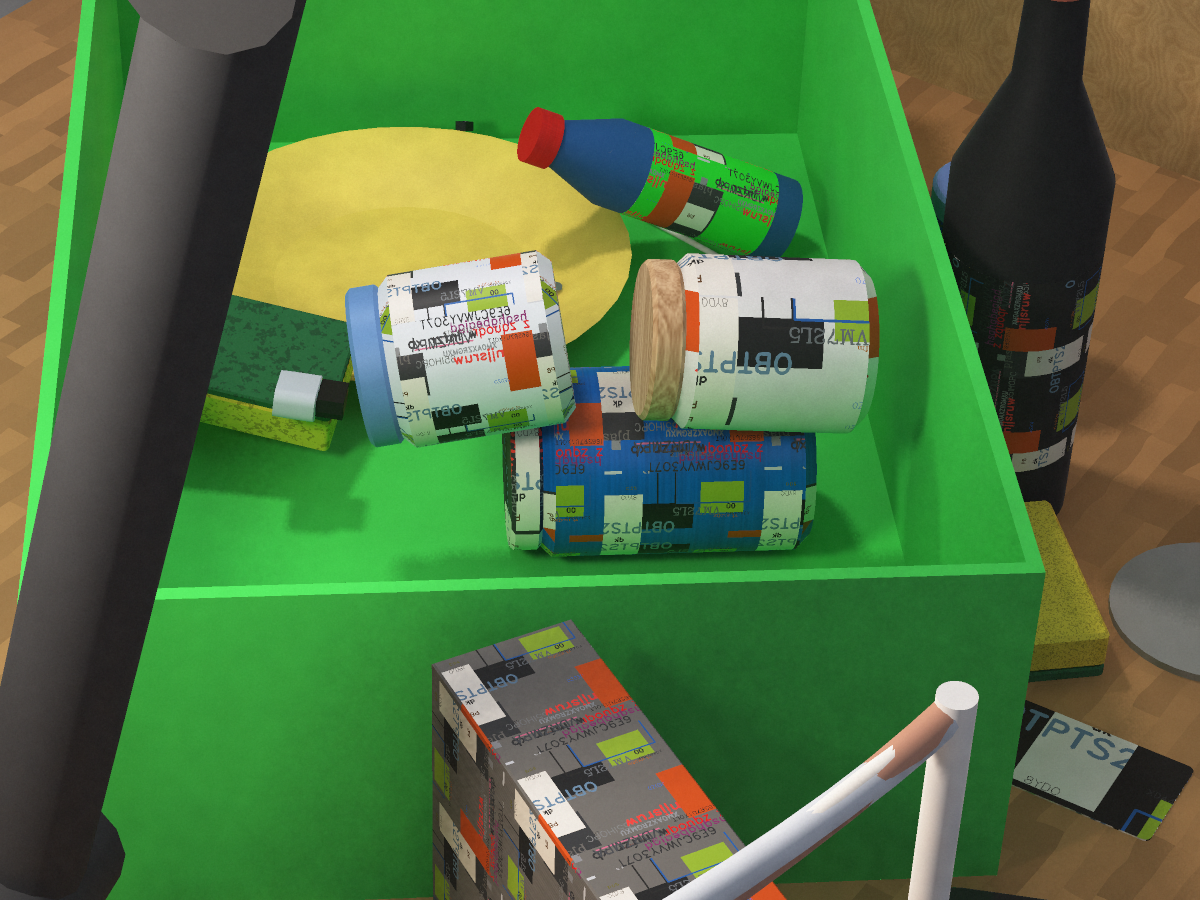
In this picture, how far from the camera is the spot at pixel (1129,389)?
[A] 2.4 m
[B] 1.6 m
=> B
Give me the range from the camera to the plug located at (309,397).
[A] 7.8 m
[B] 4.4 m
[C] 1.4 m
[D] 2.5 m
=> C
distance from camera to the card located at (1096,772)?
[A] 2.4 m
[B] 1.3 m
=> B
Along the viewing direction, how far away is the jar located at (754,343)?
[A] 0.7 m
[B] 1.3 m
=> B
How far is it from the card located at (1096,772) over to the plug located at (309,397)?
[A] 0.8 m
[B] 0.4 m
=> B
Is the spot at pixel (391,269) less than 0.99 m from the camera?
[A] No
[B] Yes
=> A
